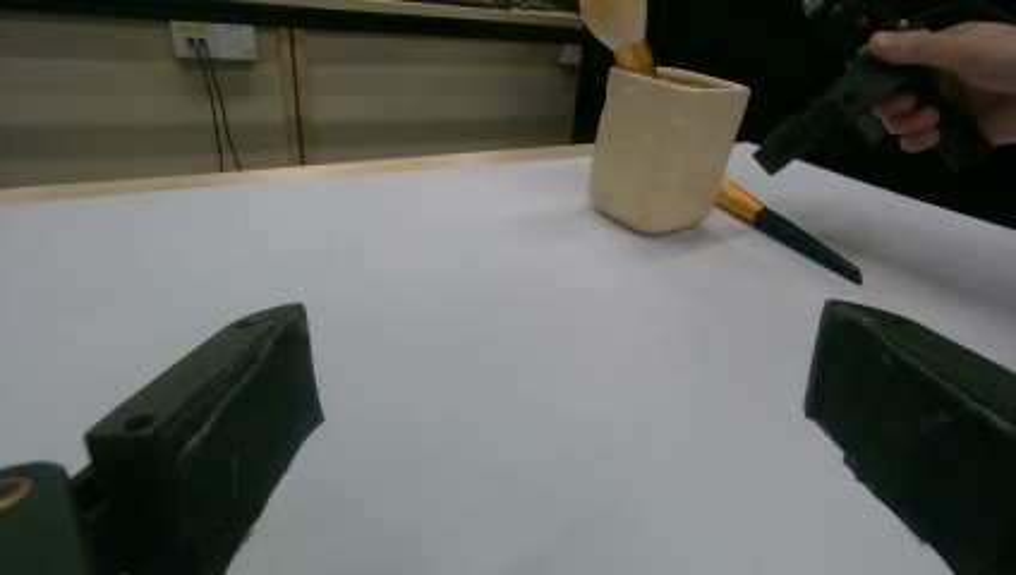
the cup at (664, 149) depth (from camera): 35.7 cm
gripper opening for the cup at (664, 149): 9.5 cm
